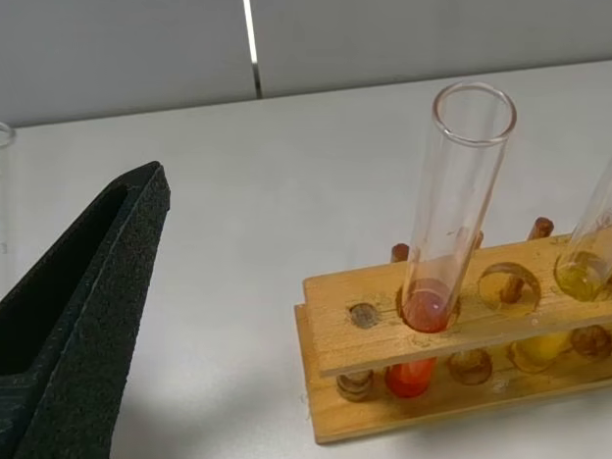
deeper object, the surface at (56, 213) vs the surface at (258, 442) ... surface at (56, 213)
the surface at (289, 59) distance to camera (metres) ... 0.39
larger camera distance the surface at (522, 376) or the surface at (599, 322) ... surface at (522, 376)
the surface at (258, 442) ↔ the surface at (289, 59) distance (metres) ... 0.22
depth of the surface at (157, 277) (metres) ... 0.34
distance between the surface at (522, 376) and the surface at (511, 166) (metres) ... 0.14
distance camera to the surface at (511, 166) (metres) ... 0.37
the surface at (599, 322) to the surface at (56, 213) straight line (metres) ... 0.29
